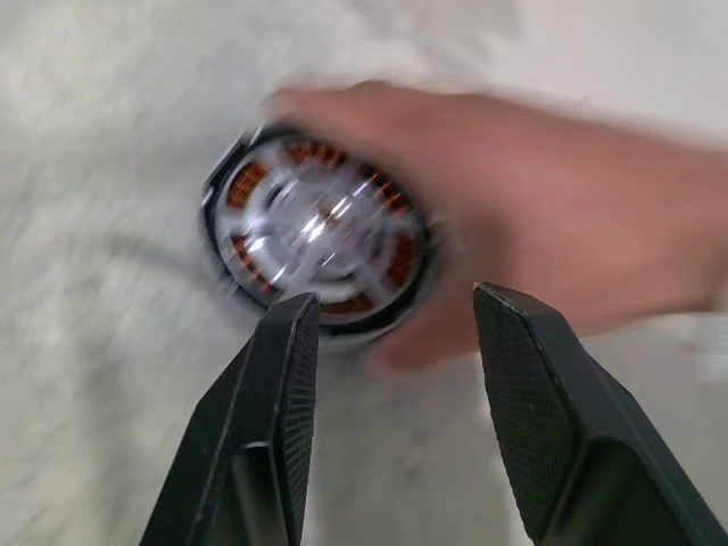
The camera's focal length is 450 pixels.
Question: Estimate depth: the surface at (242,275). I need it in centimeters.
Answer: 14.5 centimeters

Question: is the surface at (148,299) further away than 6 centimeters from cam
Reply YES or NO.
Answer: YES

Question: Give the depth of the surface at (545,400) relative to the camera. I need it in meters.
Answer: 0.067 meters

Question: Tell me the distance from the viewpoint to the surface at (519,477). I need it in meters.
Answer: 0.077 meters

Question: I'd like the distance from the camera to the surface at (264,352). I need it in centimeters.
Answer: 7.4 centimeters

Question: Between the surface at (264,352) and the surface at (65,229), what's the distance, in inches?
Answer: 4.3 inches

